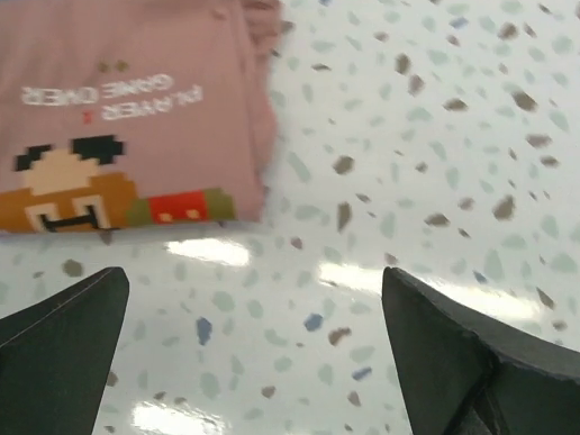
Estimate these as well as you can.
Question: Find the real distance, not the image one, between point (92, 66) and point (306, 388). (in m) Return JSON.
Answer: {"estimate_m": 0.31}

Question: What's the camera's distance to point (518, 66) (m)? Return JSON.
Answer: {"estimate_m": 0.40}

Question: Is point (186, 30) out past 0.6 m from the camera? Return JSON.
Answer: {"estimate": false}

